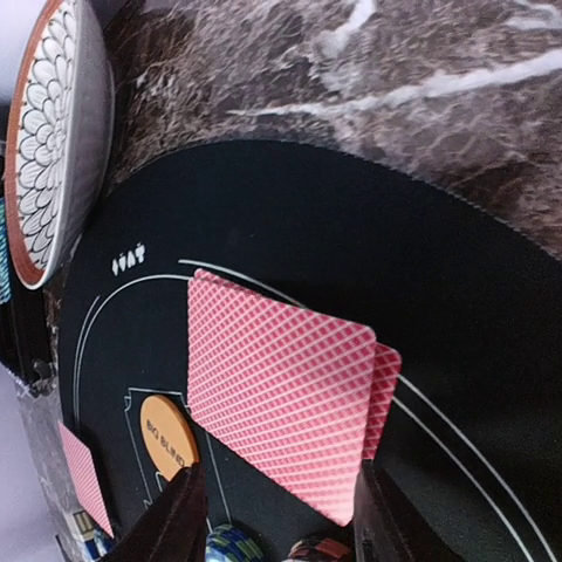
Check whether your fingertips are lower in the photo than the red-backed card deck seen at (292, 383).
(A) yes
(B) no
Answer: A
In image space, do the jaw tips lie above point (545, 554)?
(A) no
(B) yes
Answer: B
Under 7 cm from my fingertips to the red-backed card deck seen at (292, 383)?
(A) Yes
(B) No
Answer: A
